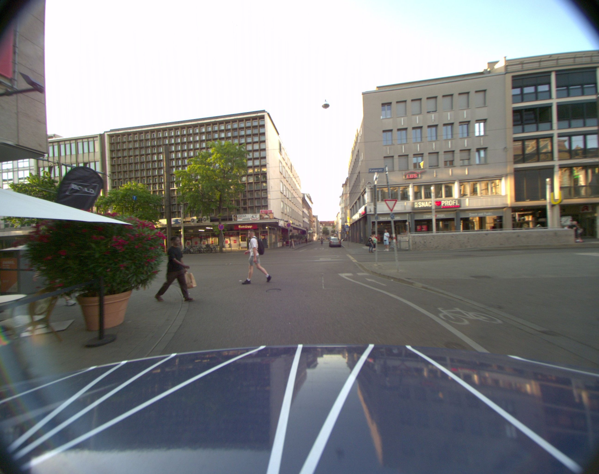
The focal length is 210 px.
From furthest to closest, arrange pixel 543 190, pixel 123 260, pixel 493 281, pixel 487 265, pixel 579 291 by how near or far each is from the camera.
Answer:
pixel 543 190
pixel 487 265
pixel 493 281
pixel 579 291
pixel 123 260

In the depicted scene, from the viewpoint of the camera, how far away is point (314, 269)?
1037cm

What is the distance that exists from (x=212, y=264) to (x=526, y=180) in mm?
33191

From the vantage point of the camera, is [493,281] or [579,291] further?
[493,281]

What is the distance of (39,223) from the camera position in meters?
2.38

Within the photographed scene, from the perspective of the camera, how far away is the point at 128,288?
11.9 ft

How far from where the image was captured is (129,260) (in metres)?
3.51

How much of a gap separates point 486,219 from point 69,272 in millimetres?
36482

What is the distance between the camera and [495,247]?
16.3m

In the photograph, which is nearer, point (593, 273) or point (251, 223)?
point (593, 273)

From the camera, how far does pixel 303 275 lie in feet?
29.3

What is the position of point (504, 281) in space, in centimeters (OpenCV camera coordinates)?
(626, 130, 645)

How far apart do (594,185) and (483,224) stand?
971 centimetres

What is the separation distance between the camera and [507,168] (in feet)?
76.3

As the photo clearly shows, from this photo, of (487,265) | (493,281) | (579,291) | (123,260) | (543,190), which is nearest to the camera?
(123,260)

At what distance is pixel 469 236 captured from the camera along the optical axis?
1728cm

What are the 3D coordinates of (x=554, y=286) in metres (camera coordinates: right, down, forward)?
(6.68, 1.24, 5.53)

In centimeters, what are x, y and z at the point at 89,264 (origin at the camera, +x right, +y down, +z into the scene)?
(-316, 38, 315)

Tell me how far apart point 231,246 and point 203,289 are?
22.3m

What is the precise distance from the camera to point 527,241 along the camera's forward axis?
54.9 feet

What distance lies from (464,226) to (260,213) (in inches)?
1059

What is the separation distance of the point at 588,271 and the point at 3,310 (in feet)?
47.0

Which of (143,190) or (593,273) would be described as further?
(143,190)
